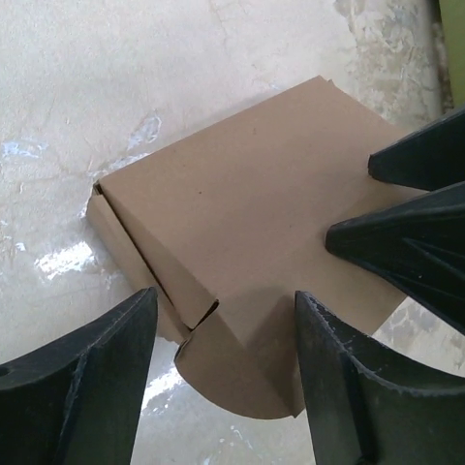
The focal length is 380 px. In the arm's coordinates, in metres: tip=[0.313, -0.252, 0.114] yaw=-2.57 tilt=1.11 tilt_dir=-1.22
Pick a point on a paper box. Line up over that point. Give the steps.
Paper box: at (249, 213)
Going straight down, the gripper lands at: (224, 297)
Error right in the picture ≈ 0.017 m
Error up in the picture ≈ 0.040 m
Picture right, in the arm's axes = (cos(yaw), sin(yaw)) = (cos(-2.57), sin(-2.57)) = (-0.841, -0.541)
Picture up, in the arm's axes = (-sin(yaw), cos(yaw)) = (0.541, -0.841)
Move = error right × picture right + error up × picture up = 0.017 × (-0.841, -0.541) + 0.040 × (0.541, -0.841) = (0.007, -0.043) m
Target = tip + move = (0.313, -0.252) + (0.007, -0.043) = (0.320, -0.295) m
Distance to move = √(0.007² + (-0.043)²) = 0.044 m
Lined up before the move (within 0.02 m)? 0.044 ≥ 0.02, so no
